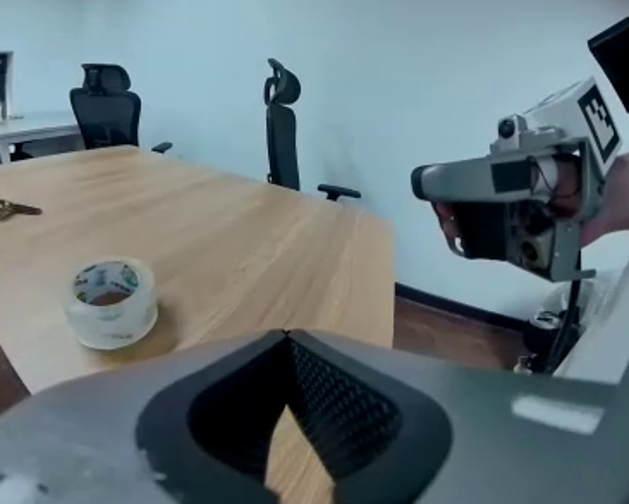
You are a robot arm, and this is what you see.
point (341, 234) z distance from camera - 60.8 centimetres
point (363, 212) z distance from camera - 78.4 centimetres
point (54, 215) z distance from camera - 34.9 centimetres
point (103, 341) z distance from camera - 20.5 centimetres
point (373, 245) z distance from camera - 59.6 centimetres
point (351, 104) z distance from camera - 128.8 centimetres
